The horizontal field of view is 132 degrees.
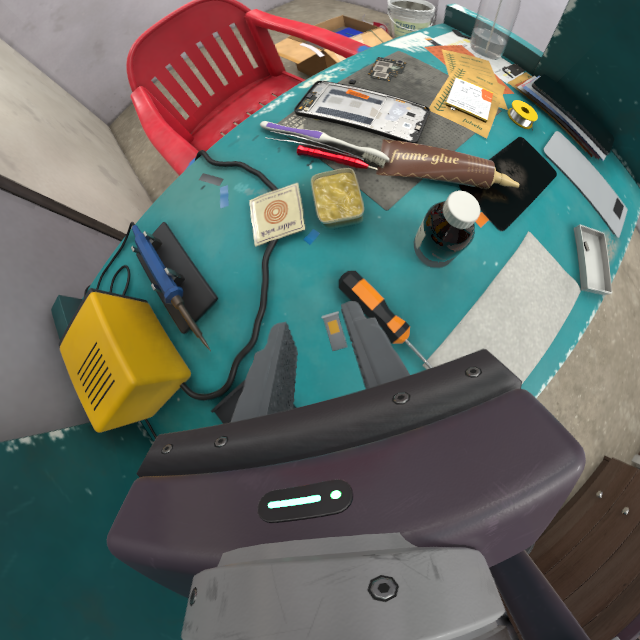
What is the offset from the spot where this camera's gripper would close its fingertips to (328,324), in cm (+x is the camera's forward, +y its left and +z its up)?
(8.0, -0.9, 0.2)

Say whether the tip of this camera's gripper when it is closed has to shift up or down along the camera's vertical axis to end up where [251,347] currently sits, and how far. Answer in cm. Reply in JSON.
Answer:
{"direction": "down", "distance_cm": 2.1}

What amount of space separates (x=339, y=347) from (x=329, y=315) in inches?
1.26

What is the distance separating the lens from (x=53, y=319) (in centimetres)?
28.1

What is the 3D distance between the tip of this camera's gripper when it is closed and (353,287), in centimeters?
7.4

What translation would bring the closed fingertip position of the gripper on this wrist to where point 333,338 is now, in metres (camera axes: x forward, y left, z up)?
(0.078, -0.014, -0.012)

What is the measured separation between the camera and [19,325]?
8.36 inches

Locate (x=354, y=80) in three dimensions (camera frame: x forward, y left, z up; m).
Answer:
(0.282, -0.048, 0.331)

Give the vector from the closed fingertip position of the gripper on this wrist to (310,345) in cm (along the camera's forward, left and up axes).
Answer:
(8.2, 0.8, -1.9)

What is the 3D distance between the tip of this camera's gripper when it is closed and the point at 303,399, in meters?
0.108

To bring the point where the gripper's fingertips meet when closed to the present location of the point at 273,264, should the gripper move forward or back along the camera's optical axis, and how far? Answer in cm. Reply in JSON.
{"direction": "forward", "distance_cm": 9.4}

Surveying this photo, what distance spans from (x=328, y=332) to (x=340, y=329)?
0.012 meters

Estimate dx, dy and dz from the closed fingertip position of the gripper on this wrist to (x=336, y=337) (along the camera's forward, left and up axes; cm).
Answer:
(7.8, -1.7, -1.1)

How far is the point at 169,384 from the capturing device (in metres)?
0.246

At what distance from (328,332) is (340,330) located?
12 mm

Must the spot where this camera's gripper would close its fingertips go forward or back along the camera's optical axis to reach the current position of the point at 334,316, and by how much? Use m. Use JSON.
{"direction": "forward", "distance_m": 0.080}

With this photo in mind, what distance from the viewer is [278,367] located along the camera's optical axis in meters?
0.130

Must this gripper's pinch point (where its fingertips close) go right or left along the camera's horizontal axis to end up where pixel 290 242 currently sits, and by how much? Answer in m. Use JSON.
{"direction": "left", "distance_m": 0.030}

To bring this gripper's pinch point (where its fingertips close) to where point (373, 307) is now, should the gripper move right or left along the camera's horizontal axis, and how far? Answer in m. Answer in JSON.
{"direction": "right", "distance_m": 0.048}

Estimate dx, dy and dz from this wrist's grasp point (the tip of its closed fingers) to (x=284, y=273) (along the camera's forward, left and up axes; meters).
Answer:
(0.092, 0.035, 0.053)
